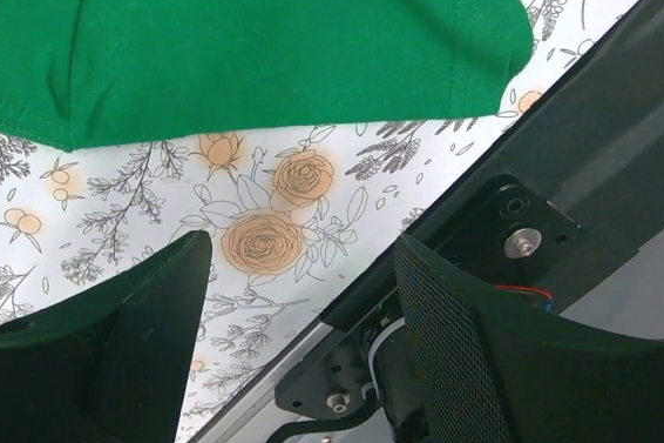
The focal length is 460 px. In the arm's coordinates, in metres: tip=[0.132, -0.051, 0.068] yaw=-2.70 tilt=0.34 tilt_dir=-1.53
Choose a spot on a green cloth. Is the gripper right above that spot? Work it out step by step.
Green cloth: pixel (102, 22)
Spot straight below the gripper: (282, 157)
Offset right in the image ≈ -0.061 m
Offset up in the image ≈ 0.059 m
Image right, in the arm's axes = (cos(yaw), sin(yaw)) = (cos(-2.70), sin(-2.70)) = (-0.904, -0.427)
Image up, in the arm's axes = (-sin(yaw), cos(yaw)) = (0.427, -0.904)
Move = offset right × image right + offset up × image up = -0.061 × (-0.904, -0.427) + 0.059 × (0.427, -0.904) = (0.080, -0.027) m
Target = tip + move = (0.132, -0.051) + (0.080, -0.027) = (0.212, -0.078) m
Distance to move = √(0.080² + (-0.027)²) = 0.084 m
Lined up (within 0.02 m)? 0.084 ≥ 0.02, so no
